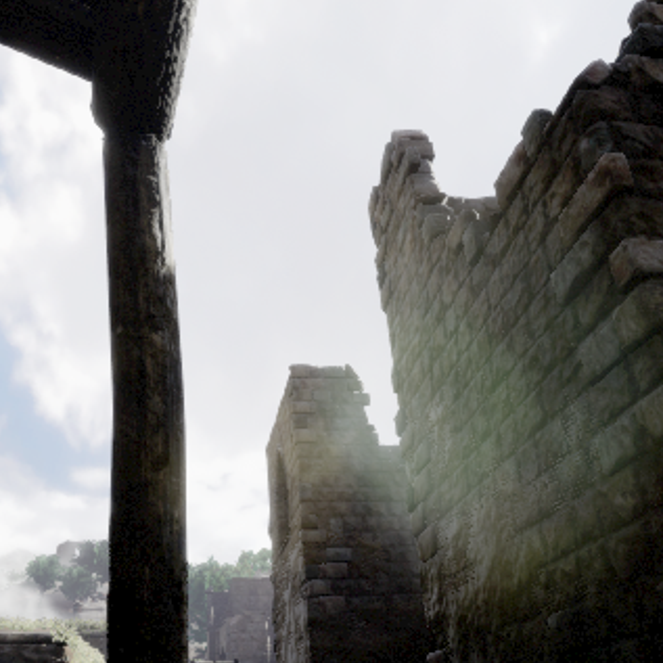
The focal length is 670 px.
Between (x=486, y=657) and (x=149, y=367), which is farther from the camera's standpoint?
(x=486, y=657)

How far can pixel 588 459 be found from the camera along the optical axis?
5621mm

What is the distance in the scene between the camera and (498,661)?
6.86 m

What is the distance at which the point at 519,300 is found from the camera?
23.3 feet

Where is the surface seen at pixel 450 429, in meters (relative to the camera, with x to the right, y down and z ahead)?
(1.58, 1.33, 8.70)

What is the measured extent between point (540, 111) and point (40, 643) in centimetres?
1663

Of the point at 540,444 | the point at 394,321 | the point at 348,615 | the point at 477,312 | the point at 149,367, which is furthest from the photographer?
the point at 348,615

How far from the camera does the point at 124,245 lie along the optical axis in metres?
4.34

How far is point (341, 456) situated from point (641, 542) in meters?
13.4

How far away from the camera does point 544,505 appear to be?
625 centimetres

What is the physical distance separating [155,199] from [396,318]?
7.22 metres

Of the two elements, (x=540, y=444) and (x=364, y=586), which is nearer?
(x=540, y=444)

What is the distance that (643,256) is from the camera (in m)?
5.26

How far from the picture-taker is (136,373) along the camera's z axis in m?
3.93

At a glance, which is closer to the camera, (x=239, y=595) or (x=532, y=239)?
(x=532, y=239)

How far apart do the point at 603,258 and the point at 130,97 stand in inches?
149

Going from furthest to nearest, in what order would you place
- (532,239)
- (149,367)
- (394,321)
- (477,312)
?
1. (394,321)
2. (477,312)
3. (532,239)
4. (149,367)

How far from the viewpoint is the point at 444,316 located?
9221 mm

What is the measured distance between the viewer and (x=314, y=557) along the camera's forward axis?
53.4 ft

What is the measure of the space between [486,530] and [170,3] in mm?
5920

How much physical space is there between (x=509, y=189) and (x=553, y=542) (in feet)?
12.3

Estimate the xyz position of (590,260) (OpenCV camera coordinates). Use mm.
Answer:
(2183, -550, 5774)

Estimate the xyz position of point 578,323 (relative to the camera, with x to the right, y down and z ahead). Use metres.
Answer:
(2.19, -0.03, 5.99)
